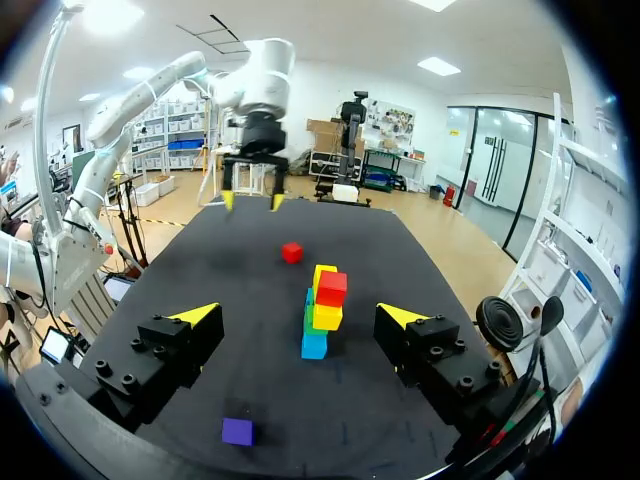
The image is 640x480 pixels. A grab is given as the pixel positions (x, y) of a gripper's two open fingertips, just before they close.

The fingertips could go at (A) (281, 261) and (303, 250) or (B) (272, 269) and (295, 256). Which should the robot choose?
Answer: A

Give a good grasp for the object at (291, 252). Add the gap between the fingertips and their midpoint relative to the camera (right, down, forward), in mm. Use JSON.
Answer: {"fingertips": [[277, 254], [306, 256]], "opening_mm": 62, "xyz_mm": [-29, 49, 451]}

